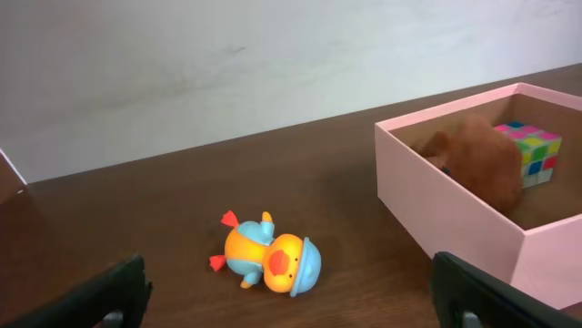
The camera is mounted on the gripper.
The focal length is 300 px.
Operator: How far in front of the tool tip does the colourful puzzle cube sit along the tool axis, ignoring sideways offset in millimeters? Leave out the unit.
Robot: 216
Operator: The colourful puzzle cube - right of the hand or not? (Y/N)
Robot: Y
